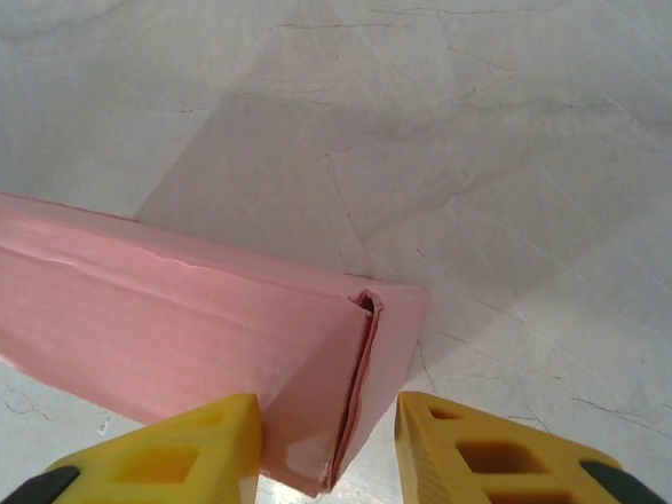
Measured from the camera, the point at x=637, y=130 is 16.9 centimetres away.
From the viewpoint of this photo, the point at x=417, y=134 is 19.1 centimetres away.
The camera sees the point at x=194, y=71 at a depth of 22.5 centimetres.
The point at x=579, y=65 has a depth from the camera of 17.5 centimetres.
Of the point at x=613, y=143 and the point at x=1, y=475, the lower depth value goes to the point at x=613, y=143.
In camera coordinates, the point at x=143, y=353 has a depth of 10.5 centimetres.
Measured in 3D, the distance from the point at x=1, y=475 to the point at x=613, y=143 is 34.2 centimetres.
